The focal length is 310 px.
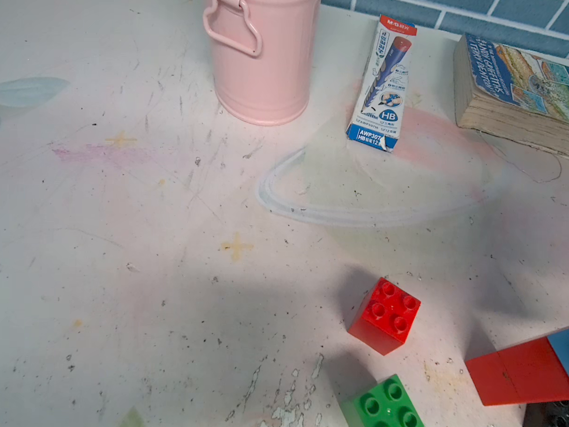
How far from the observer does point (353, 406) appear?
16.7cm

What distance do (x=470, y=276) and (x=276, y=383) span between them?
18.3cm

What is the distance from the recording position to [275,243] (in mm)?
259

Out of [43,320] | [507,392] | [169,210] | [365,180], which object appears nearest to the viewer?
[507,392]

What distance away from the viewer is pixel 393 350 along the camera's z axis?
217 mm

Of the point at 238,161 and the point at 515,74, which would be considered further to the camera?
the point at 515,74

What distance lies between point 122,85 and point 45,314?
0.210 m

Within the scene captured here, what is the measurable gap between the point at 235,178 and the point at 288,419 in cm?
18.7

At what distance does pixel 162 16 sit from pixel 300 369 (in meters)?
0.385

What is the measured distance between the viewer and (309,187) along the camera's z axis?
28.9 centimetres

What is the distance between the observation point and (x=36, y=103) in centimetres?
32.4

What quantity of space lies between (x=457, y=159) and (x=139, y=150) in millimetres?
305

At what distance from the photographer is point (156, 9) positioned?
40.8cm

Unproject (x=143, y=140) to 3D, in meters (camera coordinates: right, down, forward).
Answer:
(-0.121, -0.057, 0.308)

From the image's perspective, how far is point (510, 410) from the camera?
19.6 cm

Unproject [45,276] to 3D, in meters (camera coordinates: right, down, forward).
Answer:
(-0.164, 0.043, 0.240)

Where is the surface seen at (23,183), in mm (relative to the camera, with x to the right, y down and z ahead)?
(-199, -19, 280)

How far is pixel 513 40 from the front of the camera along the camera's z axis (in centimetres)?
46.7

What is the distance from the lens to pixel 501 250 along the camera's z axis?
0.867ft

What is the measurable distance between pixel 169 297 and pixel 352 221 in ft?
0.510

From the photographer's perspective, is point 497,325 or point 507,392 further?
point 497,325

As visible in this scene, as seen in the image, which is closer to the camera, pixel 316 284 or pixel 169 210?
pixel 316 284

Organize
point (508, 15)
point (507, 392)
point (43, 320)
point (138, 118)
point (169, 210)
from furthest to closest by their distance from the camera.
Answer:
point (508, 15)
point (138, 118)
point (169, 210)
point (43, 320)
point (507, 392)
